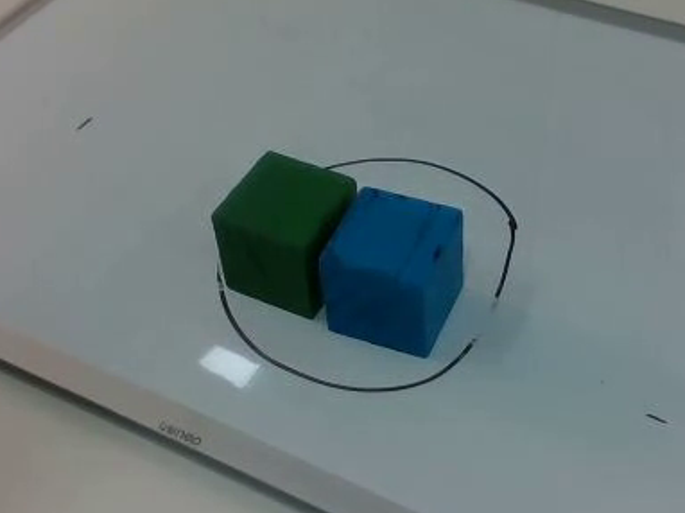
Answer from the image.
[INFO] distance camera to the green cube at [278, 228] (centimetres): 48.9
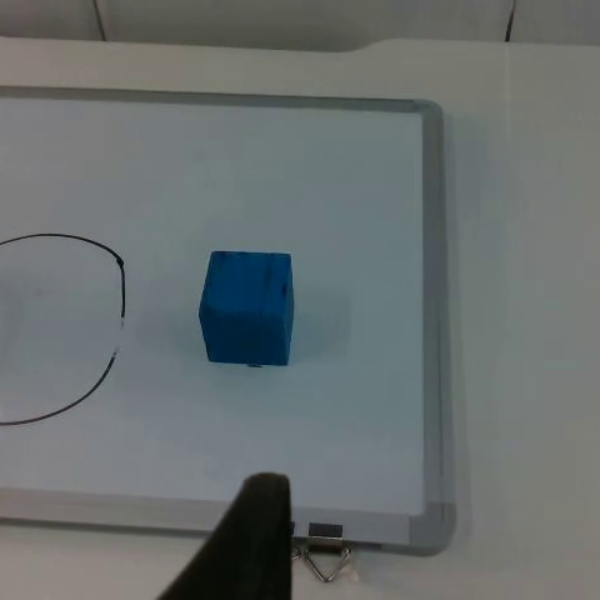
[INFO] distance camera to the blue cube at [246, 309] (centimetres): 43.5
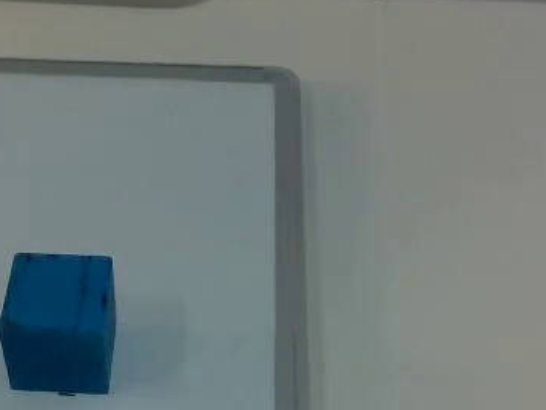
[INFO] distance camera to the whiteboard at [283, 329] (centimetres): 50.2
